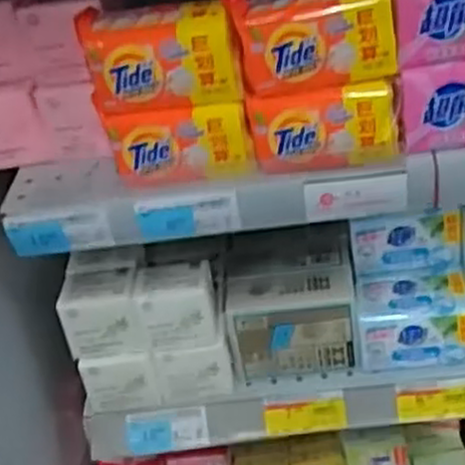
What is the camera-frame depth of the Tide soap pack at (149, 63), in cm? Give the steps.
Opposite edges: (86, 62), (237, 47)
Real span across the line of sight ≈ 11.3 cm
Span in pixels = sqrt((237 - 86)^2 + (62 - 47)^2) = 152 px
Focal length ≈ 780 px
Depth = focal length * real span / span in pixels = 780 * 11.3 / 152 = 58.0 cm
